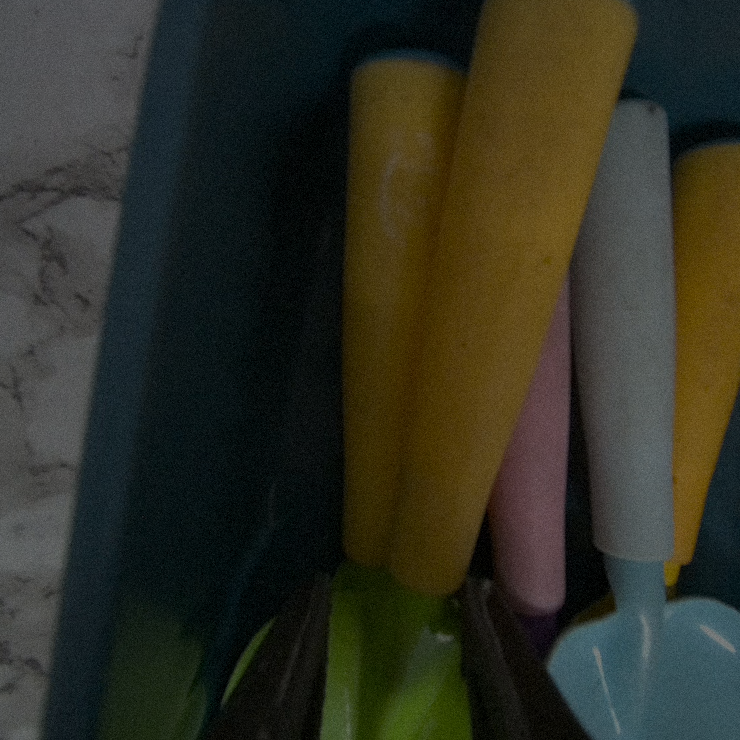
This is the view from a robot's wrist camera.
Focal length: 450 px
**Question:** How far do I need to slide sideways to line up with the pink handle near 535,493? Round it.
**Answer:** It's 3 cm to the right.

